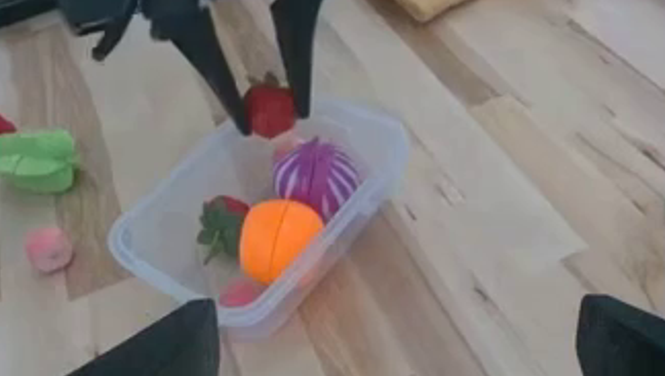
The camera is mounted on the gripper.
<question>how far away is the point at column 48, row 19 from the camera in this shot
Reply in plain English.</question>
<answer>The point at column 48, row 19 is at a depth of 70 centimetres.</answer>
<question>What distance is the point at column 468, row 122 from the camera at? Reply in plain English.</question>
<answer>The point at column 468, row 122 has a depth from the camera of 49 centimetres.</answer>
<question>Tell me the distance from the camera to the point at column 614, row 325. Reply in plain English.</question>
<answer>The camera sees the point at column 614, row 325 at a depth of 9 centimetres.</answer>
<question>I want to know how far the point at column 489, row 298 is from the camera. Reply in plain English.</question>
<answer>The distance from the camera to the point at column 489, row 298 is 39 centimetres.</answer>
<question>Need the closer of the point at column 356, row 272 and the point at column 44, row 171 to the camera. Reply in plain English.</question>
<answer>The point at column 356, row 272 and the point at column 44, row 171 differ in depth, and the closer of them is the point at column 356, row 272.</answer>
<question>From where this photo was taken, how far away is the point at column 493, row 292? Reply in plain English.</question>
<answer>Along the camera's viewing axis, the point at column 493, row 292 is 39 centimetres out.</answer>
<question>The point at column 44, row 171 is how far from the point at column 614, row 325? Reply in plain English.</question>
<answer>The real-world distance between the point at column 614, row 325 and the point at column 44, row 171 is approximately 46 centimetres.</answer>
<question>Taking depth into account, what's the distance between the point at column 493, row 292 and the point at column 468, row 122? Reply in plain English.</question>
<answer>The distance from the point at column 493, row 292 to the point at column 468, row 122 is 15 centimetres.</answer>
